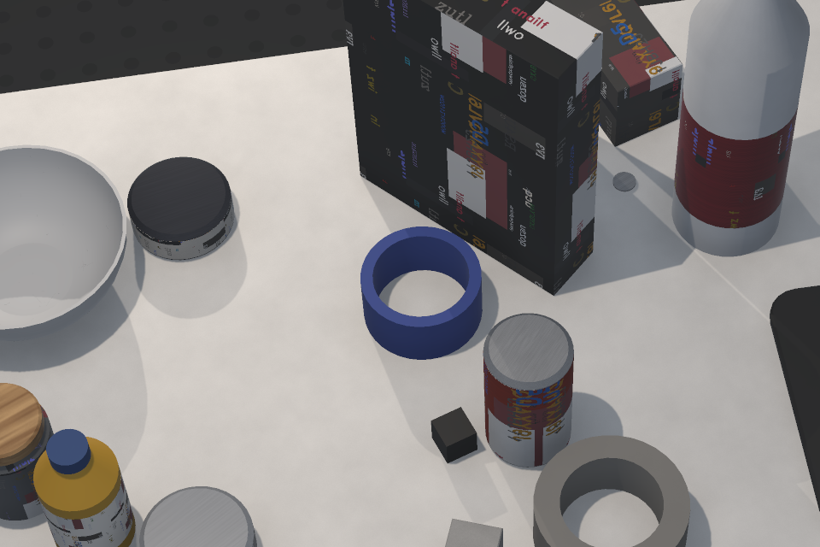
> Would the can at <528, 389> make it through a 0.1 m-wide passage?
yes
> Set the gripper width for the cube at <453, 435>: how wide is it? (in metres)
0.03
